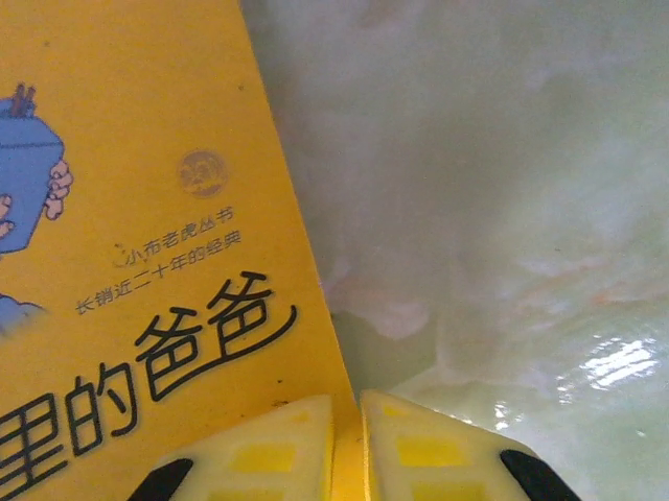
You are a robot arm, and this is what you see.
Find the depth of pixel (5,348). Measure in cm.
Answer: 7.7 cm
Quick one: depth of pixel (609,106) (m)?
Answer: 0.077 m
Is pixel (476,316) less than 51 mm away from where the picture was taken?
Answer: no
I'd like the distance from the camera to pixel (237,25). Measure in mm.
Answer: 86 mm
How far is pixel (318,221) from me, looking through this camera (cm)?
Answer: 9.6 cm
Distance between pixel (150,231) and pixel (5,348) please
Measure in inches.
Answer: 1.4 in
